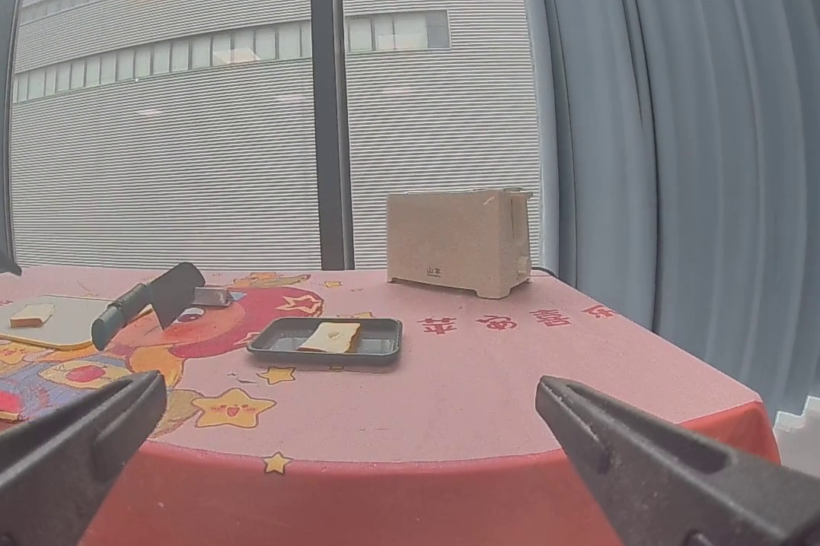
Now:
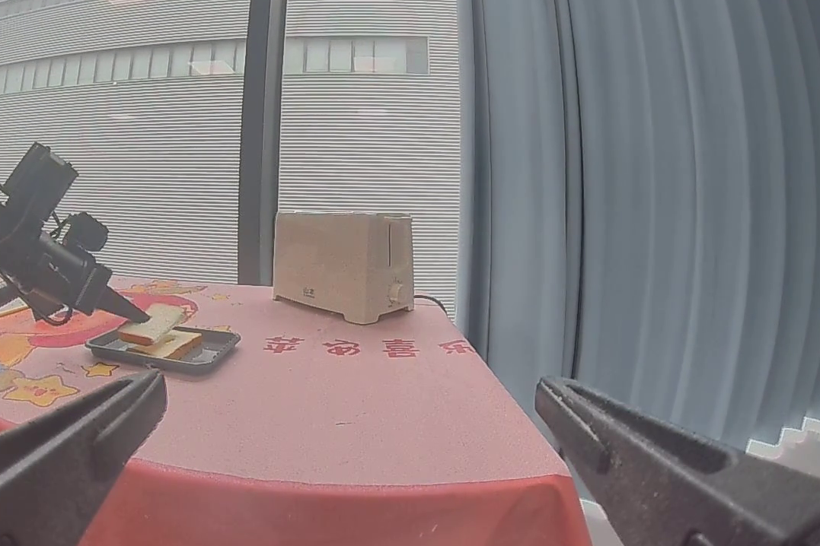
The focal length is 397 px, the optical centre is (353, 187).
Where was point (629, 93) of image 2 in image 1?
[690, 57]
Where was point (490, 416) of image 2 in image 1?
[675, 365]
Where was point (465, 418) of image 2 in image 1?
[657, 370]
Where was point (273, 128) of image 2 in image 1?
[343, 110]
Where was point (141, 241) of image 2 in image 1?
[208, 235]
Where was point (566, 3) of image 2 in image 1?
out of view
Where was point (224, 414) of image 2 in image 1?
[447, 403]
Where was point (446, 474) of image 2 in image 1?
[681, 416]
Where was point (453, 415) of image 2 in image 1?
[645, 369]
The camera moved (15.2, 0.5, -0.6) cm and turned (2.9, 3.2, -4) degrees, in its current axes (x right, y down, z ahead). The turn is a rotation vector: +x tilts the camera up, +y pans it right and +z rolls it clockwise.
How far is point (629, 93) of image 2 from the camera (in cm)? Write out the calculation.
Match in image 1: (690, 57)
Lens distortion: too large to triangulate
Depth by eye ≈ 92.4 cm
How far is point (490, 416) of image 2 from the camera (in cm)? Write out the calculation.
Match in image 1: (675, 365)
Lens distortion: too large to triangulate
Depth by eye ≈ 29.6 cm
